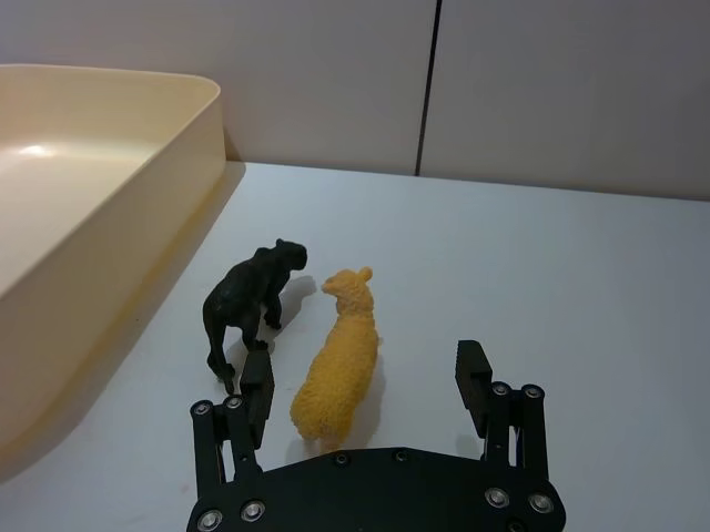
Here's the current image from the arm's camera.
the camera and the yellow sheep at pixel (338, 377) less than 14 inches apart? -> yep
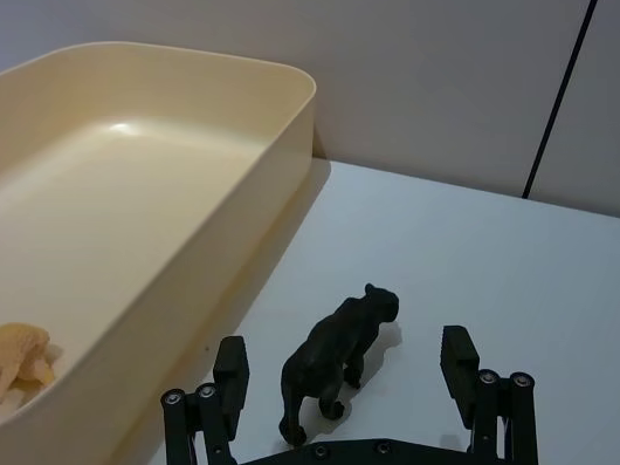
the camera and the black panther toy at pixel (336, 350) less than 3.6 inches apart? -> nope
